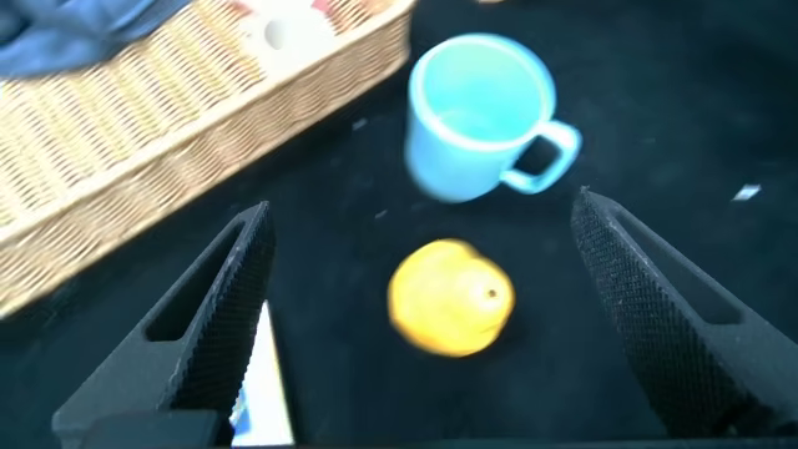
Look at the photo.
To grasp the fruit @ column 451, row 299, what opening width is needed?
7.1 cm
Depth reading at the fruit @ column 451, row 299?
21.8 cm
